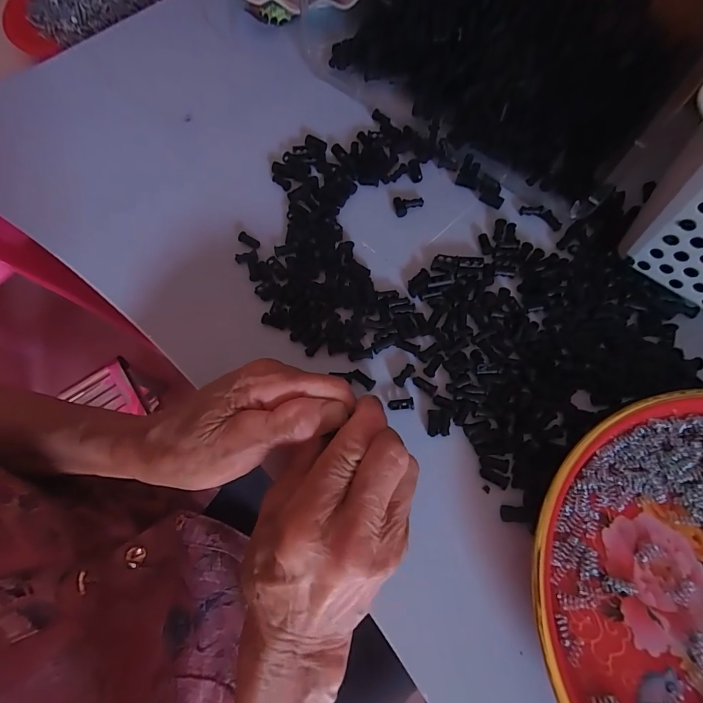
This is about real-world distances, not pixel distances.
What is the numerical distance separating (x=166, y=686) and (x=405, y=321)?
12.39 inches

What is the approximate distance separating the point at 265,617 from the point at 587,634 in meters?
0.164

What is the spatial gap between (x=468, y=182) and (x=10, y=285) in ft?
4.408

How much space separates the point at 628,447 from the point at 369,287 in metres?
0.188

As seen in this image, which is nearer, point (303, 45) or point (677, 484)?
point (677, 484)

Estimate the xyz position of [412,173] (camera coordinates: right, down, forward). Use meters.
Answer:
(0.051, -0.147, 0.320)

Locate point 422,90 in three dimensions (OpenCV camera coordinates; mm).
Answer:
(62, -226, 336)

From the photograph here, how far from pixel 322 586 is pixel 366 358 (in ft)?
0.459

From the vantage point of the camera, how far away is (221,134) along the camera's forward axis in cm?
44.2

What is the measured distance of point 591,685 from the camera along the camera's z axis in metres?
0.190

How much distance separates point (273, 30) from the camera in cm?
38.8

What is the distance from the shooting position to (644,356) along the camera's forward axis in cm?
25.4

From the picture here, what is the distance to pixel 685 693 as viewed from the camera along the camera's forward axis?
0.186 metres

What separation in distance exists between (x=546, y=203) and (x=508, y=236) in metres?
0.041

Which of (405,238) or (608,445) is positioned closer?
(608,445)

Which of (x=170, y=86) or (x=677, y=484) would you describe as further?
(x=170, y=86)

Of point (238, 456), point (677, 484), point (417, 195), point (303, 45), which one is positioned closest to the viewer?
point (238, 456)

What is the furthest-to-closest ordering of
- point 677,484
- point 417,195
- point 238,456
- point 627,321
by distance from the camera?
point 417,195 > point 627,321 > point 677,484 > point 238,456

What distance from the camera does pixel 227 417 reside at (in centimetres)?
18.8

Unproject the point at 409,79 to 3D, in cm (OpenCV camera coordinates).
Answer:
(5.2, -24.1, 34.3)

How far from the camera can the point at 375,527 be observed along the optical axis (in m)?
0.168

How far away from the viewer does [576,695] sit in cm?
18.7

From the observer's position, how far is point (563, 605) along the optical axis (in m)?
0.202
